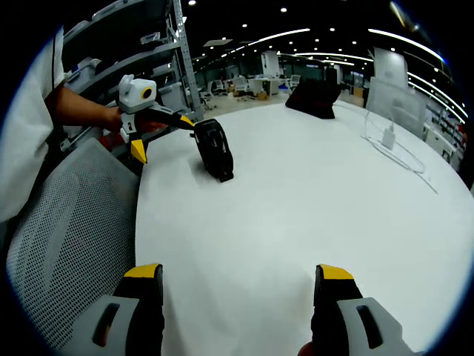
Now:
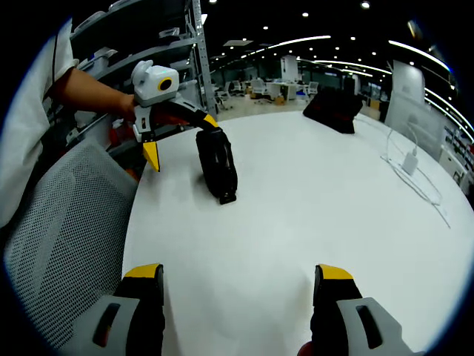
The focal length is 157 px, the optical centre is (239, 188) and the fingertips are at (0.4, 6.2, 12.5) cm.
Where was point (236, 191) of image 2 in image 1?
[232, 172]
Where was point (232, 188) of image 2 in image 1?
[229, 168]
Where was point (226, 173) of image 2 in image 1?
[222, 156]
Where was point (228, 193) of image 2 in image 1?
[226, 172]
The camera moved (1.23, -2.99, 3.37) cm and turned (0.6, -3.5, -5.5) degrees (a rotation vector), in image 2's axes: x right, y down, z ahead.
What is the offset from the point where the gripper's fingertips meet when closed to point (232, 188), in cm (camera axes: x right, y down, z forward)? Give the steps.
In image 1: (229, 168)
Lens distortion: small
Corrected for the turn = (229, 168) rotated by (-0.6, 3.5, 5.5) degrees = (240, 169)
Parallax in y = 169 - 188 = -19 px
Pixels from centre = 169 - 188 = -19 px
Depth = (focal length * move down - pixels from centre * move ahead) / parallax = (157 * (-2.99) - (-19) * 3.37) / (-19) = (-469.43 - (-64.03)) / (-19) = -405.4 / (-19) = 21.3 cm
Right of the camera = (x - centre x) * depth / focal length = (232 - 239) * 21.3 / 157 = -0.9 cm
Down from the camera = (y - centre y) * depth / focal length = (188 - 188) * 21.3 / 157 = 0.0 cm
Offset = (right, down, depth) - fingertips = (-0.9, 0.0, 21.3) - (0.4, 6.2, 12.5) = (-1.3, -6.2, 8.8) cm
Between the fingers? no
